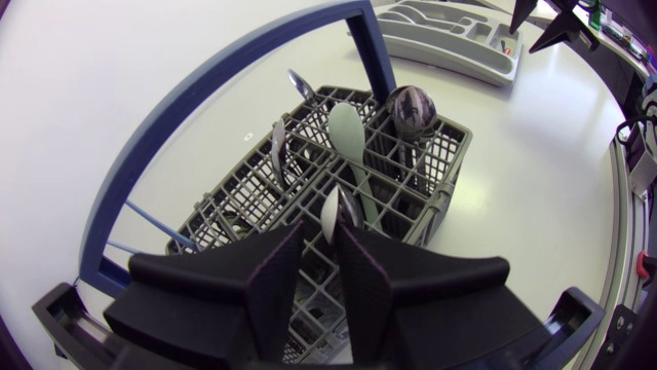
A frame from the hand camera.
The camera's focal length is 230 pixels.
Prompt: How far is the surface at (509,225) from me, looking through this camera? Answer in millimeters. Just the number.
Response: 181

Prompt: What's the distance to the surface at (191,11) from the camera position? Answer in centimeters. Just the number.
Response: 44.6

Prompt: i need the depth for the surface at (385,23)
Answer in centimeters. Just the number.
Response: 44.1

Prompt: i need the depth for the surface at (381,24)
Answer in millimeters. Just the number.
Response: 451

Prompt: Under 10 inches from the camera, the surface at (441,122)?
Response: yes

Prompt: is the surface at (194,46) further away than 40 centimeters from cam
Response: yes

